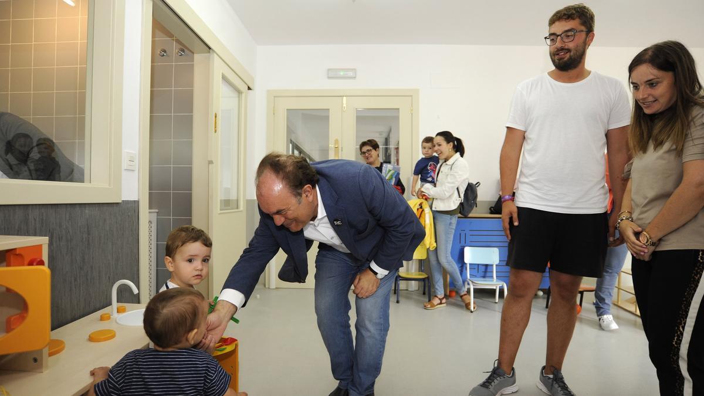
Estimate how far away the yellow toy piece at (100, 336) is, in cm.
124.6
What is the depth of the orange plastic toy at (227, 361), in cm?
139.8
